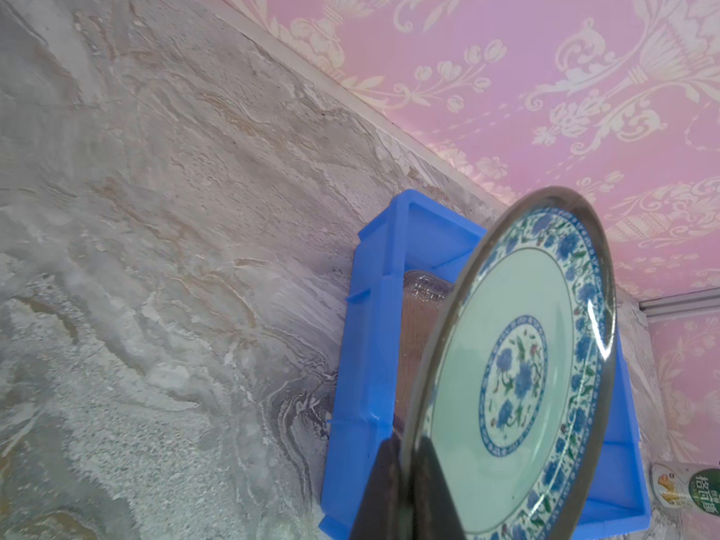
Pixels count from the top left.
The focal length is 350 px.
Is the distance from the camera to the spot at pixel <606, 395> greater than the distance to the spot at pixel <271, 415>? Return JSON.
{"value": false}
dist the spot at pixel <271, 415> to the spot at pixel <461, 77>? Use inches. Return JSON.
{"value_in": 14.8}
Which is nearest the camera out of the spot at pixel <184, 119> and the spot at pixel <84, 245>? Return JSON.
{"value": "spot at pixel <84, 245>"}
